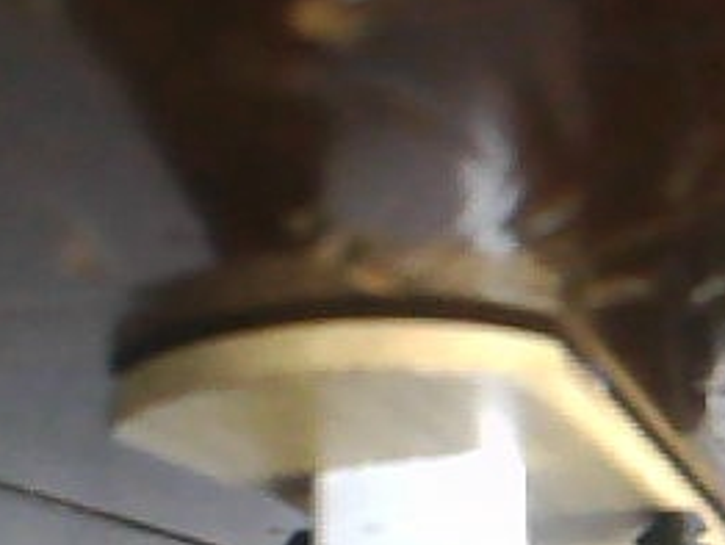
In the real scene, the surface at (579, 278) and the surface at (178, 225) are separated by 2 cm, point to point.
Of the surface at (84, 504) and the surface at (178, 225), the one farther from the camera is the surface at (84, 504).
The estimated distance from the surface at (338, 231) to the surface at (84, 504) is 6 cm.
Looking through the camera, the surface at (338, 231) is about 7 cm away.
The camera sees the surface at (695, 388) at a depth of 10 cm.
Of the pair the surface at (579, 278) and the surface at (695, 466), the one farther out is the surface at (695, 466).
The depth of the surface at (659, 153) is 6 cm.
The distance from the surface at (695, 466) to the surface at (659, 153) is 5 cm.
